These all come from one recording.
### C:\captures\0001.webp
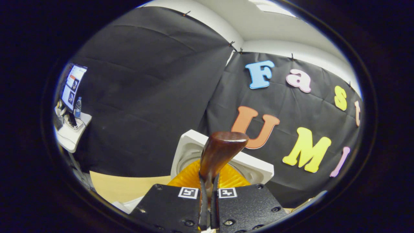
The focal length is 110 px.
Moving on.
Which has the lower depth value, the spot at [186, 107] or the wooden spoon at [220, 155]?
the wooden spoon at [220, 155]
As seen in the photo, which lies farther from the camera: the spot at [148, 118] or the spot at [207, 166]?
the spot at [148, 118]
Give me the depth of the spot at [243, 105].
732 millimetres
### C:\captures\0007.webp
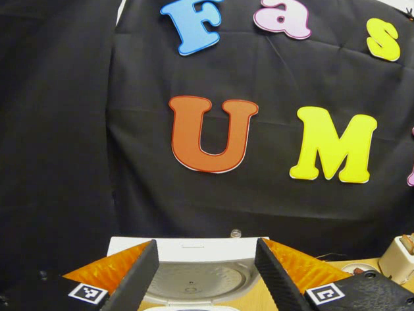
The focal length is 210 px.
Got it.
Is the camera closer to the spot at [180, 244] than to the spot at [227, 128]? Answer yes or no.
yes
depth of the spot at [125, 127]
752 millimetres
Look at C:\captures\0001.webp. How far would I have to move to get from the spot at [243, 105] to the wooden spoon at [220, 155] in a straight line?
716 millimetres
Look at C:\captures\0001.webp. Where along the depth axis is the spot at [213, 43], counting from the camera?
802 millimetres
